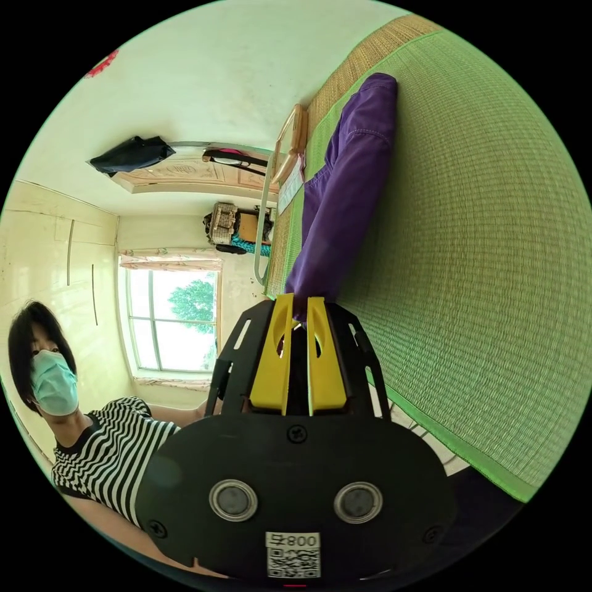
Compute the depth of the point at (x=184, y=301) in camera coordinates.
Approximately 3.12 m.
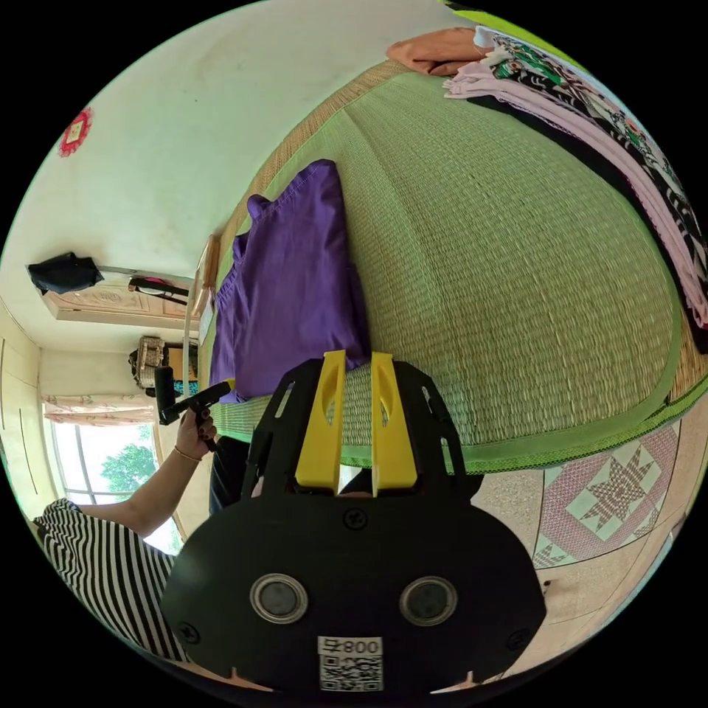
Compute the depth of the point at (x=464, y=253) in camera coordinates.
Approximately 0.16 m.
